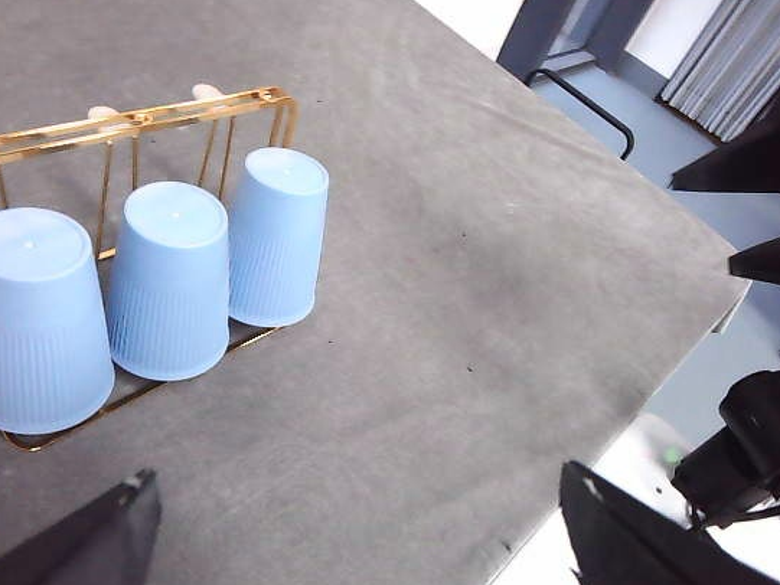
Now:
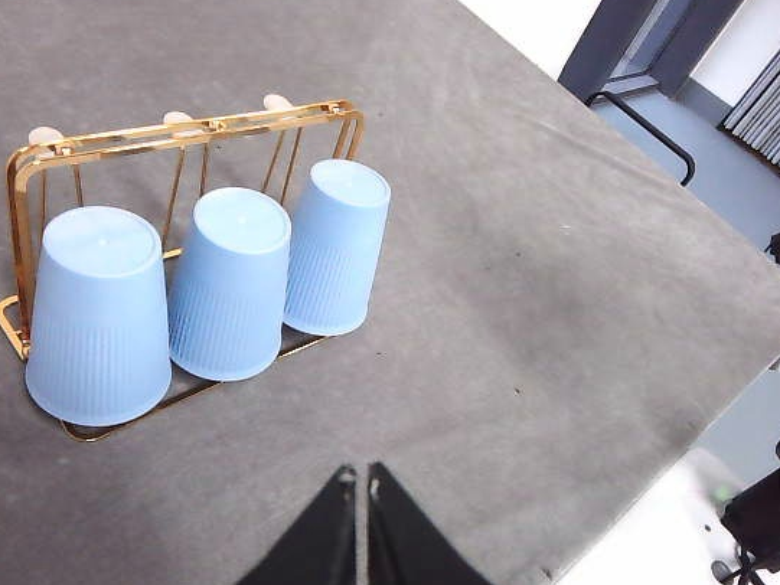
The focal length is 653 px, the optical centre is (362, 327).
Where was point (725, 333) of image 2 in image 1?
[667, 300]
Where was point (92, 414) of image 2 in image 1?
[34, 422]
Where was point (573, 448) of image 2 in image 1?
[526, 422]
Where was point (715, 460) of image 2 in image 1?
[663, 424]
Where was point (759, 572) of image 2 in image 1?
[709, 529]
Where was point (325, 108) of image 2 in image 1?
[255, 96]
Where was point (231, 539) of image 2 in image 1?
[188, 539]
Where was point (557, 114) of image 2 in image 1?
[495, 93]
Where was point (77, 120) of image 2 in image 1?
[2, 120]
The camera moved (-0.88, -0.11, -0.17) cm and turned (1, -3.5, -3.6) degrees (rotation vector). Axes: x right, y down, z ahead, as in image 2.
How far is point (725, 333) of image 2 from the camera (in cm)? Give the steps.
Match in image 1: (667, 300)
Lens distortion: small
Corrected for the turn = (667, 300) rotated by (-1, 3.5, 3.6) degrees = (718, 332)
Shift in x = 718 - 725 = -7 px, too small to triangulate
Depth by eye ≈ 74.1 cm
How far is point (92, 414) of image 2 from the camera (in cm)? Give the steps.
Match in image 1: (34, 422)
Lens distortion: small
Corrected for the turn = (34, 422) rotated by (-1, 3.5, 3.6) degrees = (76, 412)
Shift in x = 76 - 92 = -16 px
Pixels from centre = 76 - 362 = -286 px
Depth = (focal length * move right - pixels from centre * move ahead) / shift = (653 * (-0.88) - (-286) * (-0.17)) / (-16) = (-574.64 - 48.62) / (-16) = -623.26 / (-16) = 39.0 cm
